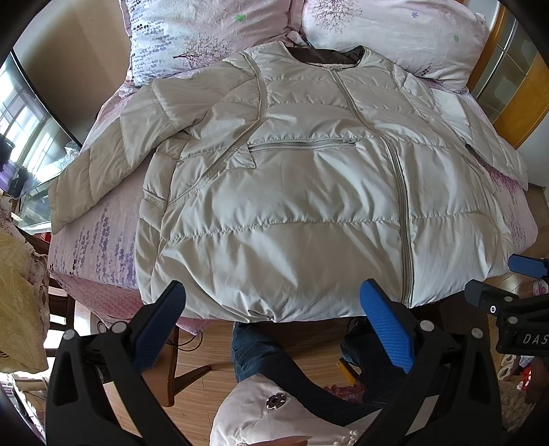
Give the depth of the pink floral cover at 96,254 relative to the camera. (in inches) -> Around 9.0 inches.
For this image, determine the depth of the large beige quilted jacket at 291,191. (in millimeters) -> Estimated at 198 millimeters.
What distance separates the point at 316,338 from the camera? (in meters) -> Somewhere near 0.780 meters.
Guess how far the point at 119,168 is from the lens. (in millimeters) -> The depth is 268 millimeters.
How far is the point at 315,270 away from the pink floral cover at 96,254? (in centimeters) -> I get 30.3 centimeters.
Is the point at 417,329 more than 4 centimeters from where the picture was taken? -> yes
